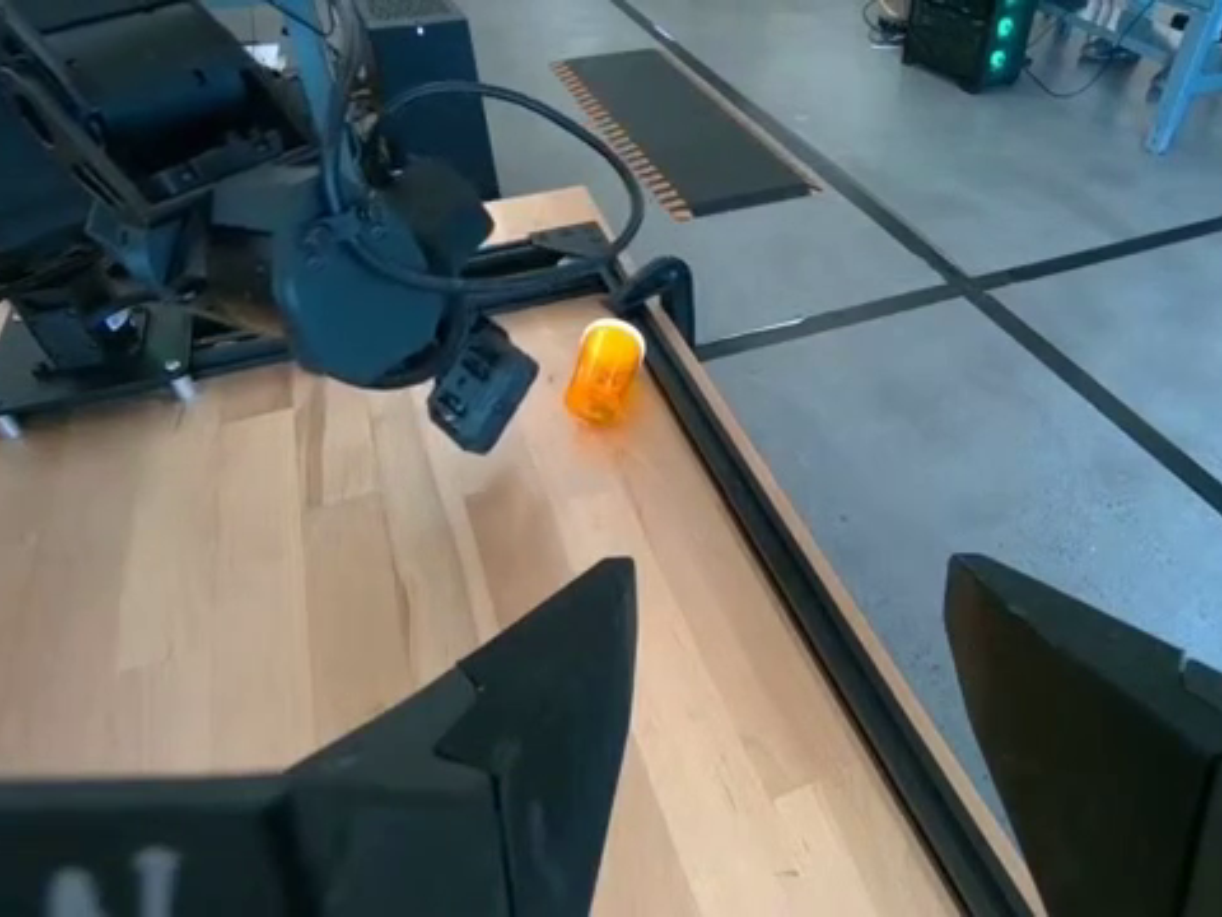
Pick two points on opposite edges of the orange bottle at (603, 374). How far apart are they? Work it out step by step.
Actual size ≈ 7.2 cm
Opposite edges: (588, 422), (621, 323)
Size in the image = √((621 − 588)² + (422 − 323)²) = 104 px
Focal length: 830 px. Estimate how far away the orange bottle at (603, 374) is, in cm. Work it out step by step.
Depth = focal length × actual size ÷ size in the image = 830 × 7.2 ÷ 104 = 57.5 cm
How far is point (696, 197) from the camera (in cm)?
255.6
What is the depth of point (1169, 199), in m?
2.564
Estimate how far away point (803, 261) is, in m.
2.299
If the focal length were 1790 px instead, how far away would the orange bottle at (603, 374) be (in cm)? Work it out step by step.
Depth = focal length × actual size ÷ size in the image = 1790 × 7.2 ÷ 104 = 123.9 cm
